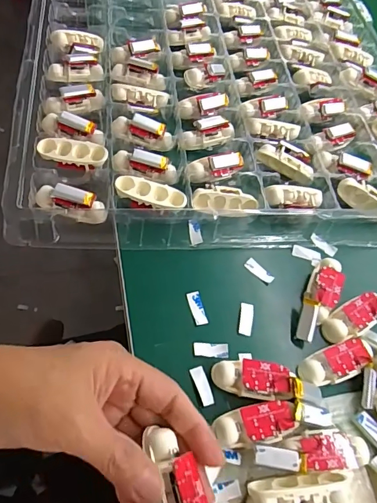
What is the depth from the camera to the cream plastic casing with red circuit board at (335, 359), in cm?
32.8
